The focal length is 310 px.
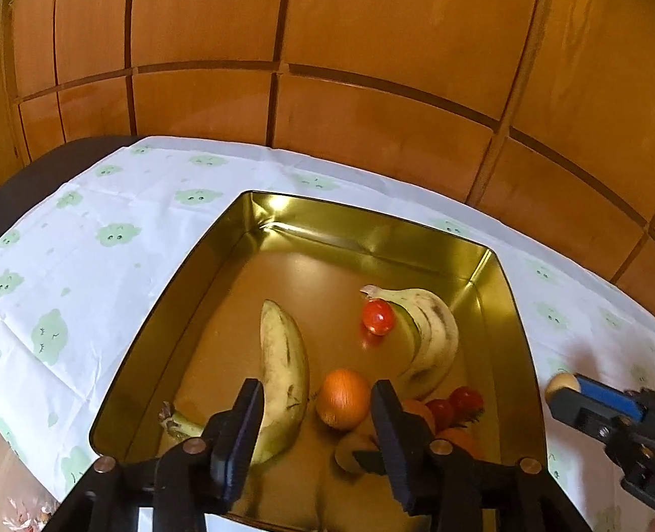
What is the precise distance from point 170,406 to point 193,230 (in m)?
0.218

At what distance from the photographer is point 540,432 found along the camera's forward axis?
15.0cm

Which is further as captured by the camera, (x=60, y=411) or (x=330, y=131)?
(x=330, y=131)

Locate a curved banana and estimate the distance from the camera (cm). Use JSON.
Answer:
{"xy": [430, 342], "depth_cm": 23.0}

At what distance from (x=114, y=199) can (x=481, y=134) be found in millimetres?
569

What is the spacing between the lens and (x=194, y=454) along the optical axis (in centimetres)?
6.6

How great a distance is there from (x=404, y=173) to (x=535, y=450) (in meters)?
0.464

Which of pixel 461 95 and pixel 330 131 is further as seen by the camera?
pixel 330 131

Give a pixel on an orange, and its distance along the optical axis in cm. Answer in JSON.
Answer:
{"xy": [344, 398], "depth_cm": 17.7}

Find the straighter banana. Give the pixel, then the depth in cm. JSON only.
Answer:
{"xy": [286, 367], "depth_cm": 18.7}

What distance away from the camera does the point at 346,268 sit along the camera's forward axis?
12.34 inches

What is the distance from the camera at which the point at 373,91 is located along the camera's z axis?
44.1cm

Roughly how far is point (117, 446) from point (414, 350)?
240 mm

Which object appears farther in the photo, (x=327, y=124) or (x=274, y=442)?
(x=327, y=124)

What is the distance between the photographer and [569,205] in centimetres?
42.7

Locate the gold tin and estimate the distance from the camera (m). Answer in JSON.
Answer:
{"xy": [152, 317], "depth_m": 0.177}

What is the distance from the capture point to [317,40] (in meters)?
0.407

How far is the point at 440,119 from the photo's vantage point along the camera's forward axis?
1.429ft

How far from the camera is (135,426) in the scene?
15.6 centimetres

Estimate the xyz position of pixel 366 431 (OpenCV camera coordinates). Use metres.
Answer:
(0.025, 0.102, 0.172)

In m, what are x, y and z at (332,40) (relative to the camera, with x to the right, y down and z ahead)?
(0.012, -0.367, 0.402)

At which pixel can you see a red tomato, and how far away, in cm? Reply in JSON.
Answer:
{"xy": [378, 318], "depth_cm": 24.1}
